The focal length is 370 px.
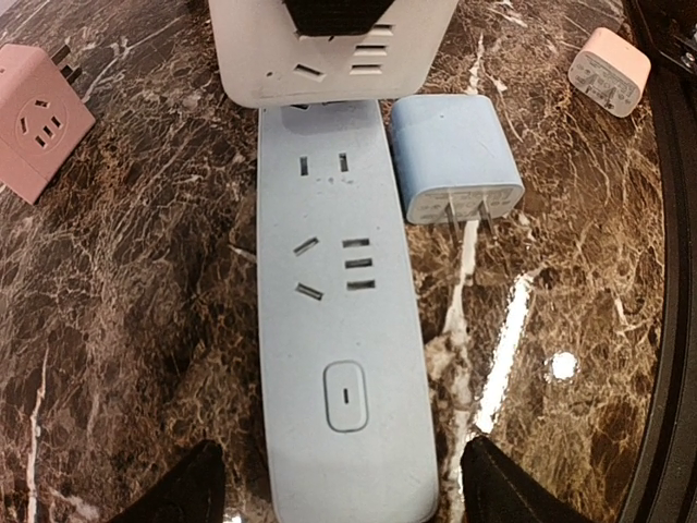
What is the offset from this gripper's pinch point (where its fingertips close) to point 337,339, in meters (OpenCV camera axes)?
(-0.003, -0.034, 0.004)

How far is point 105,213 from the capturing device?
147 mm

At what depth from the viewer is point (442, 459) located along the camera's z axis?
0.108 m

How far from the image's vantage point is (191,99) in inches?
6.62

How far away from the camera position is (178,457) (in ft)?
0.363

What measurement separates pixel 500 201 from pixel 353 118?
0.196 ft

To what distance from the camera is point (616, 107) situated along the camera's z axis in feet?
0.502

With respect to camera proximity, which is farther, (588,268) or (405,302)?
(588,268)

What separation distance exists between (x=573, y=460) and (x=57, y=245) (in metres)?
0.235

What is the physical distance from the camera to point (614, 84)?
144 millimetres

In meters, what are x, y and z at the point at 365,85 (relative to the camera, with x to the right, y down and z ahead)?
(0.007, -0.046, 0.090)

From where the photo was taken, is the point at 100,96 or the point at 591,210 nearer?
the point at 591,210

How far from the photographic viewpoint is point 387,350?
9.5cm

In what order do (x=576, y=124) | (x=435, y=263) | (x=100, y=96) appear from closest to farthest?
(x=435, y=263) < (x=576, y=124) < (x=100, y=96)

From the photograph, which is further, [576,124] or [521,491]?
[576,124]

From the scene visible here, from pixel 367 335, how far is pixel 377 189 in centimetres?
4.5

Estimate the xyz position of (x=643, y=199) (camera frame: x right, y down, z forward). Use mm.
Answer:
(149, -31, 140)

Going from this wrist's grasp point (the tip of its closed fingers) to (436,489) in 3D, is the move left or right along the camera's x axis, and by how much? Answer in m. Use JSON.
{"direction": "right", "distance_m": 0.023}

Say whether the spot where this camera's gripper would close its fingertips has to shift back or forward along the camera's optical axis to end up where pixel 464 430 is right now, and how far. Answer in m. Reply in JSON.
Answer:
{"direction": "forward", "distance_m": 0.019}

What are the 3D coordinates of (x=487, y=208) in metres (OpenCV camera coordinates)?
(0.052, -0.019, 0.125)

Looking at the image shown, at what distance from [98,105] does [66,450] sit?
0.182 metres

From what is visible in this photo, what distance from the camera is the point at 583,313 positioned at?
123 mm

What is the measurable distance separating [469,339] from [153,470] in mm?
123

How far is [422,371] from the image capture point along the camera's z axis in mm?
93

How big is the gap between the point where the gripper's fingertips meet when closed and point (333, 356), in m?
0.030

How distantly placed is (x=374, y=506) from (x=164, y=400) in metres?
0.081

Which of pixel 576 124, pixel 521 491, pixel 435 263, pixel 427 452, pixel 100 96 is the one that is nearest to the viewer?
pixel 521 491
